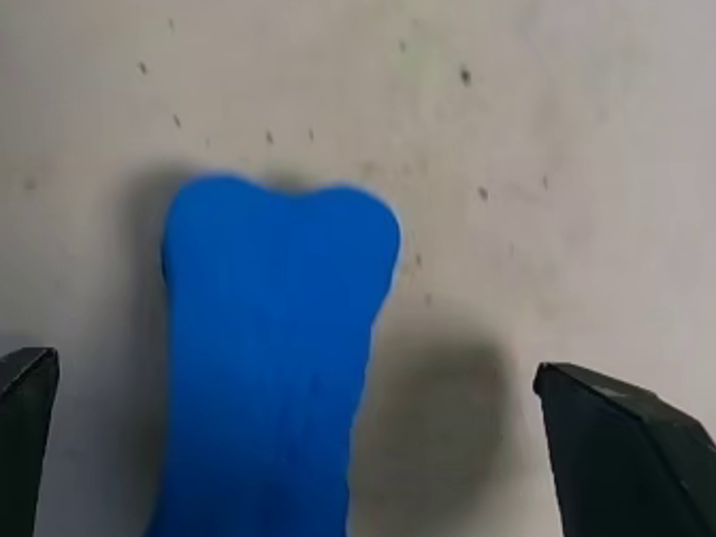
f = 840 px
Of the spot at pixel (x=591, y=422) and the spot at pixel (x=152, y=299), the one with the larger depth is the spot at pixel (x=152, y=299).
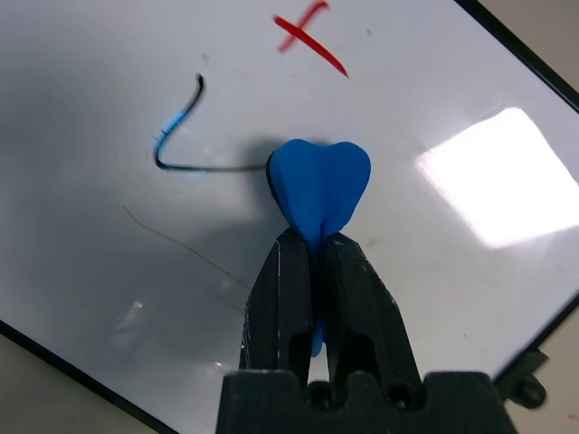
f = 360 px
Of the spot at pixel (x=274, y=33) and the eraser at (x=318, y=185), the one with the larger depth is the spot at pixel (x=274, y=33).
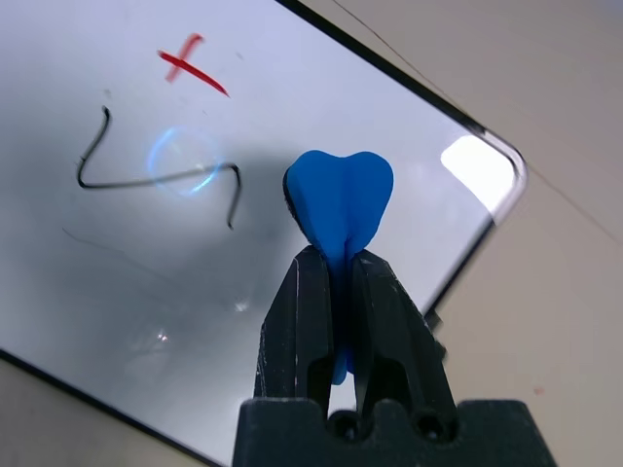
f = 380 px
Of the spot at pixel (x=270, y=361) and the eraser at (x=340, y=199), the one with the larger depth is the eraser at (x=340, y=199).
